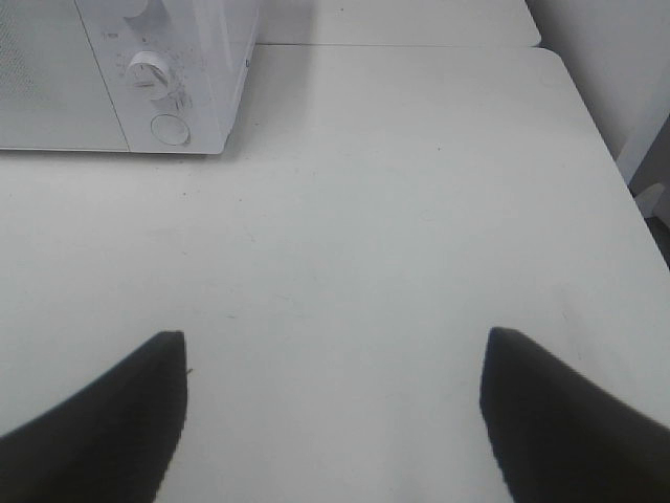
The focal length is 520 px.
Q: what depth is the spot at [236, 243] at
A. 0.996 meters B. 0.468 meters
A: B
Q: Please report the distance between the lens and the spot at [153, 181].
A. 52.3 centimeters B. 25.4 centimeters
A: A
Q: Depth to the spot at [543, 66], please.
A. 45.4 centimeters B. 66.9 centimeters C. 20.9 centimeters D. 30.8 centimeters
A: B
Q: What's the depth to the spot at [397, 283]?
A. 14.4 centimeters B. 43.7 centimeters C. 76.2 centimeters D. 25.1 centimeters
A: B
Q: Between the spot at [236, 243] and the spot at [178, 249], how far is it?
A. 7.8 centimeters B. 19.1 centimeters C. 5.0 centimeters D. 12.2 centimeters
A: C
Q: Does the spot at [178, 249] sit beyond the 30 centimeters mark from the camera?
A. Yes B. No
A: A
